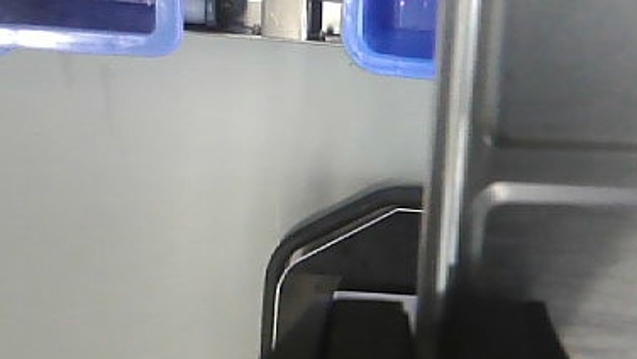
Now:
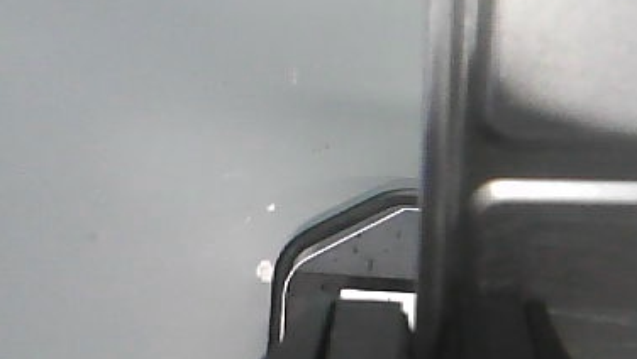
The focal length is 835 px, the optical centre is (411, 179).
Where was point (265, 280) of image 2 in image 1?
[259, 279]
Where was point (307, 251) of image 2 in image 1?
[301, 250]
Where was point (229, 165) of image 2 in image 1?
[223, 164]
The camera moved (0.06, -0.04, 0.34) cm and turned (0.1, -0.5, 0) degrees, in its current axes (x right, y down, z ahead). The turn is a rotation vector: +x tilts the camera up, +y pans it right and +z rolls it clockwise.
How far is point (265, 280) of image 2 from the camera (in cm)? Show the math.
Same point in image 1: (259, 279)
Lens distortion: small
Without the rotation = (259, 279) rotated by (-0.1, 0.5, 0) degrees = (266, 280)
Shift in x = 266 - 265 = 1 px, too small to triangulate
Estimated depth ≈ 103.3 cm
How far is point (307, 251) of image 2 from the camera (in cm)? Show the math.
Same point in image 1: (301, 250)
Lens distortion: small
Without the rotation = (301, 250) rotated by (-0.1, 0.5, 0) degrees = (308, 251)
Shift in x = 308 - 307 = 1 px, too small to triangulate
Estimated depth ≈ 82.0 cm
